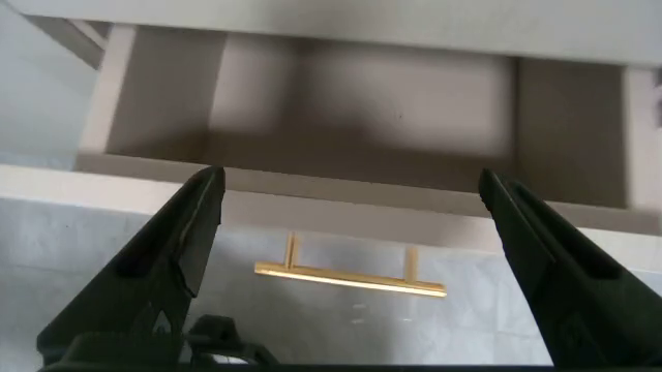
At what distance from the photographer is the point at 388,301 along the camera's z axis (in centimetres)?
63.4

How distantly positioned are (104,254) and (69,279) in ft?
0.279

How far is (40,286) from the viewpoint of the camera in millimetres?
693

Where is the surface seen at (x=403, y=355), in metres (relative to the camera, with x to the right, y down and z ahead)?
(0.138, 0.309, 0.611)

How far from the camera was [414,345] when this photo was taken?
0.612 m

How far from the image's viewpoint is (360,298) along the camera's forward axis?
638 millimetres

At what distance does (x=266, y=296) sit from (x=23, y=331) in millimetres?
495

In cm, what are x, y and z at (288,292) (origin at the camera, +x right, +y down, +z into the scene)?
(-7.6, 20.6, 65.1)

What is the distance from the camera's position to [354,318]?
63.1cm

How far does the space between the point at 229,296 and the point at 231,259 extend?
69 mm

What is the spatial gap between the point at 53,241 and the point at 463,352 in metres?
0.846

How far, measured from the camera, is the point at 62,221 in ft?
2.344

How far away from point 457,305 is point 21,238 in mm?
900

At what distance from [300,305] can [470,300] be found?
315 millimetres

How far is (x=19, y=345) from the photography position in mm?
672

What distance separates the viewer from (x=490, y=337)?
60.8 centimetres

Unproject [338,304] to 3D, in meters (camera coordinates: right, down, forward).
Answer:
(0.020, 0.224, 0.638)

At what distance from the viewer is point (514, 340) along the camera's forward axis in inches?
23.79
